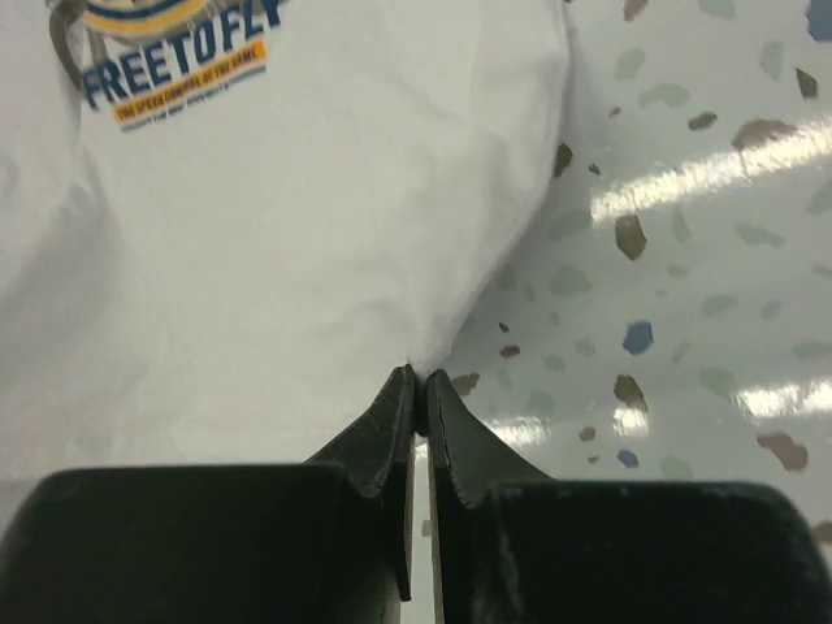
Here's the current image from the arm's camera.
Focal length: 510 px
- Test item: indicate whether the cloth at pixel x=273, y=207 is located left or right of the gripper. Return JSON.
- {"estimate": "left"}
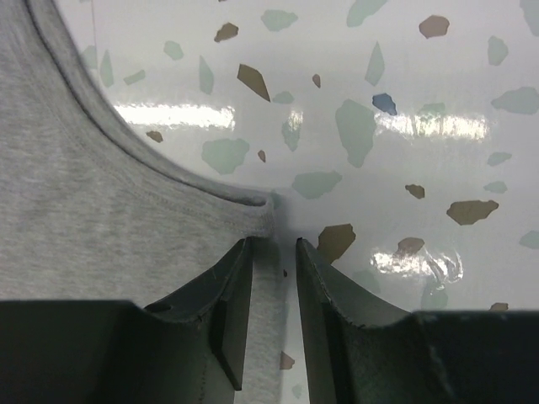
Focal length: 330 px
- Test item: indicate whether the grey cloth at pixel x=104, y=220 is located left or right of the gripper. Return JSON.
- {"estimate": "left"}
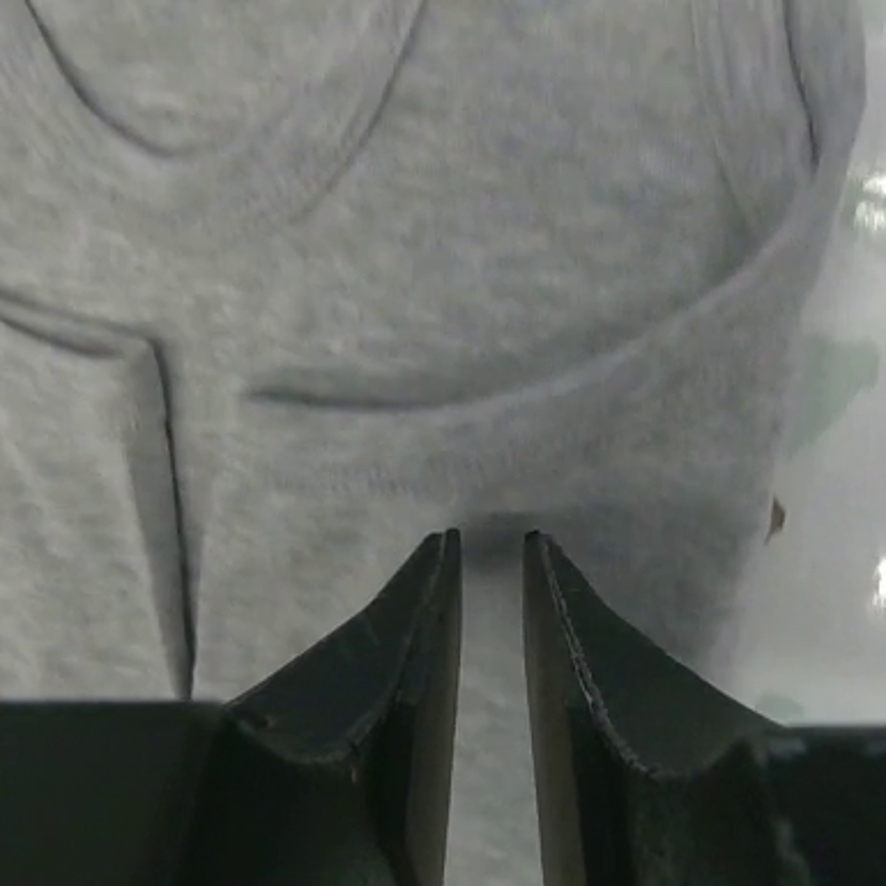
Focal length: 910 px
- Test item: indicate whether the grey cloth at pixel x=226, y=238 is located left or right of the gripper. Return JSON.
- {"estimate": "left"}
